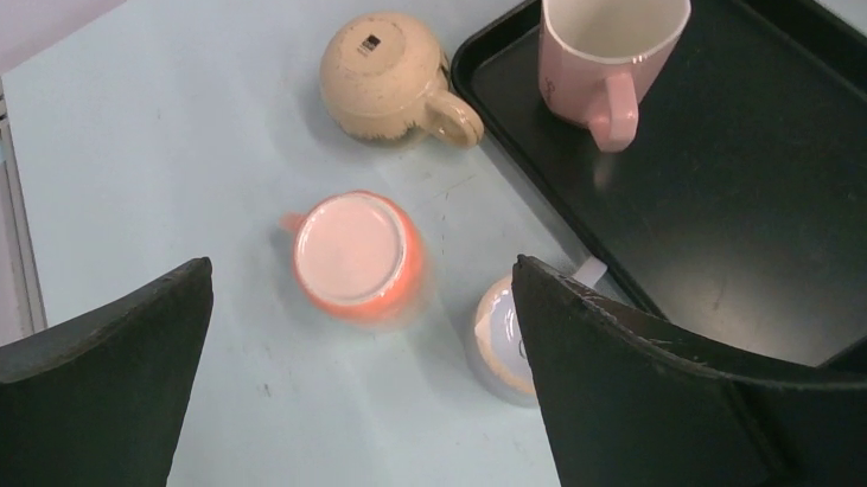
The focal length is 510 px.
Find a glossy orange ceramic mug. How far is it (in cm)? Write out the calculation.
Position in the image: (362, 279)
Edges: (342, 195), (375, 326)
Apparent size = √((375 − 342)² + (326 − 195)²) = 135 px
Actual size ≈ 8.6 cm
Distance = focal length × actual size / apparent size = 510 × 8.6 / 135 = 32.5 cm
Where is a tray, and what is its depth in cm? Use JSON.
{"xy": [718, 213], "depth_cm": 35.5}
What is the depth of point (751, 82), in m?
0.380
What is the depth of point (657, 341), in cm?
8.4
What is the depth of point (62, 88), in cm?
55.3
